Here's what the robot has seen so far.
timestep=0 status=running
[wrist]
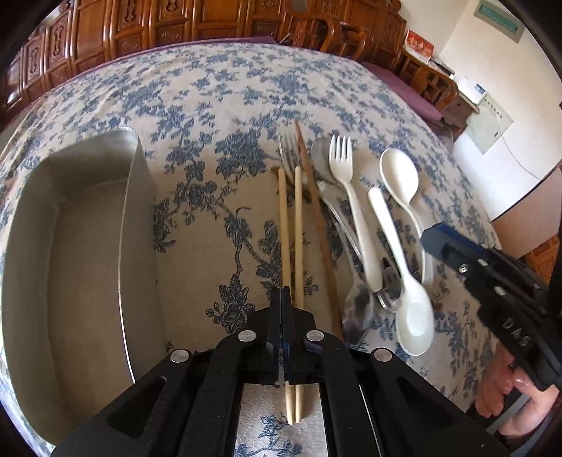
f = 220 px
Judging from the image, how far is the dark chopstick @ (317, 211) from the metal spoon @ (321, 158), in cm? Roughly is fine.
7
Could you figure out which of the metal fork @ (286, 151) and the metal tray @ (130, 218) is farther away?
metal fork
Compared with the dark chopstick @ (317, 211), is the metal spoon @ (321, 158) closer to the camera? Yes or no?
No
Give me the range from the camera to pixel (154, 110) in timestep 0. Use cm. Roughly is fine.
20
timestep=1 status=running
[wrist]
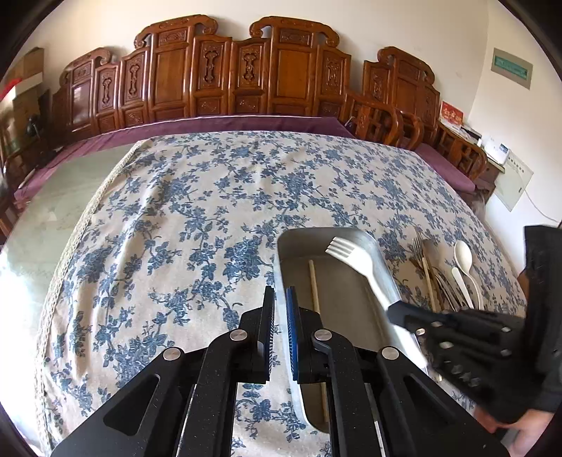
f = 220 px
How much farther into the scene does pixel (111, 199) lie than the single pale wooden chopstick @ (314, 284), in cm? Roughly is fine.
7
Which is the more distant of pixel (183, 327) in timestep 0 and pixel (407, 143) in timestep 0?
pixel (407, 143) in timestep 0
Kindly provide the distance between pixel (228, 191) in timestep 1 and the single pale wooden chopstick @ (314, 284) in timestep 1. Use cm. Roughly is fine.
22
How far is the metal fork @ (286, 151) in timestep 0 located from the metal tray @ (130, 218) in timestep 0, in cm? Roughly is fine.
16
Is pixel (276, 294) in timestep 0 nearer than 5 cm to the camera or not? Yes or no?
No
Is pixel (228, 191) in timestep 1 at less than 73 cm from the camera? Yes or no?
Yes
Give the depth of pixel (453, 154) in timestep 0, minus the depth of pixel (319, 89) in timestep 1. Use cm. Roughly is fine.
19
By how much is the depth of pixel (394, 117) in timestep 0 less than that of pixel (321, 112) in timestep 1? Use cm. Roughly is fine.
80
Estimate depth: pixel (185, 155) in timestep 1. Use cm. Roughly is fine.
45
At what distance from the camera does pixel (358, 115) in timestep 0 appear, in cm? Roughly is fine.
28
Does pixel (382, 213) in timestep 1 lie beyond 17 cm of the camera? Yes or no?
Yes
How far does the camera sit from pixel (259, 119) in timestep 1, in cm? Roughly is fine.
99
